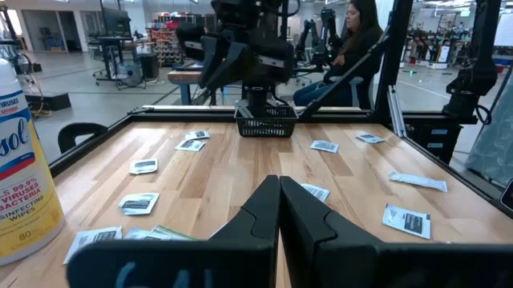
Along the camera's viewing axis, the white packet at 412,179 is 47 cm out.
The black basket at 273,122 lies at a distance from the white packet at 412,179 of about 32 cm.
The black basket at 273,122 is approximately 14 cm in width.
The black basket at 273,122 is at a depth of 63 cm.
